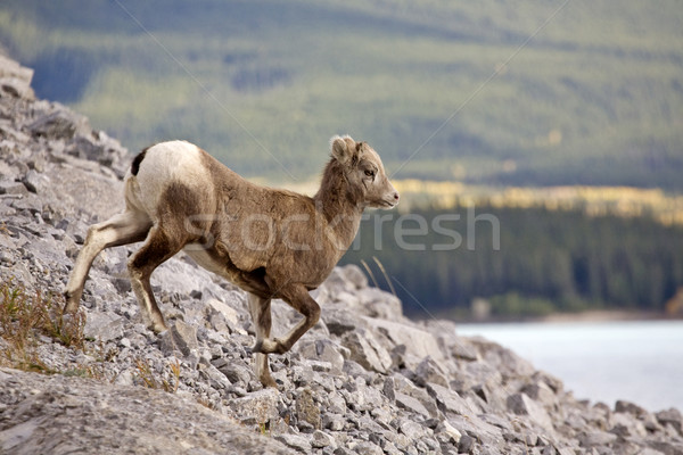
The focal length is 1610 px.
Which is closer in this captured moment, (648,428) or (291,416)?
(291,416)

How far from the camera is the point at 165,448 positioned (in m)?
12.8

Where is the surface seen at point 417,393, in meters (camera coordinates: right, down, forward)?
(1.02, 2.24, 21.83)

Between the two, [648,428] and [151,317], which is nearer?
[151,317]

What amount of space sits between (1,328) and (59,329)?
0.64 meters

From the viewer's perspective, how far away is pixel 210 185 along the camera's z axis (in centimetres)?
1727

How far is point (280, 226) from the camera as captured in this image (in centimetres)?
1797

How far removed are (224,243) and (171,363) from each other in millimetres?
1443

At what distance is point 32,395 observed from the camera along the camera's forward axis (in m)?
14.1

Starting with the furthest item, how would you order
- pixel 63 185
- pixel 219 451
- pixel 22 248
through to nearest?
pixel 63 185 → pixel 22 248 → pixel 219 451

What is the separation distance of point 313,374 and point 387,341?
24.4ft

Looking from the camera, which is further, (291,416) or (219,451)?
(291,416)

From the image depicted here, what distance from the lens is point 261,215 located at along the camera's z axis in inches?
703

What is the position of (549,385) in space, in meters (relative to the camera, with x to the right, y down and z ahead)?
(4.47, 3.39, 34.66)

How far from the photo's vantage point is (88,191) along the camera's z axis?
2681 cm

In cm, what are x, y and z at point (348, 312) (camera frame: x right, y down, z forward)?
(12, 137, 2595)

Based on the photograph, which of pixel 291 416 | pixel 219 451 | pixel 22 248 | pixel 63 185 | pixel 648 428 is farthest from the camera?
pixel 648 428

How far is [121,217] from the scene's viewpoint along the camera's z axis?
1766 cm

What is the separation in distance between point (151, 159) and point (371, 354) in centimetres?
747

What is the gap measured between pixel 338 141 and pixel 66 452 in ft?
23.4

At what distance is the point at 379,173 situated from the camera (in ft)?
62.1

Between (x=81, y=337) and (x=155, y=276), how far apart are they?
16.6 feet

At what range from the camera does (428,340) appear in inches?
1156
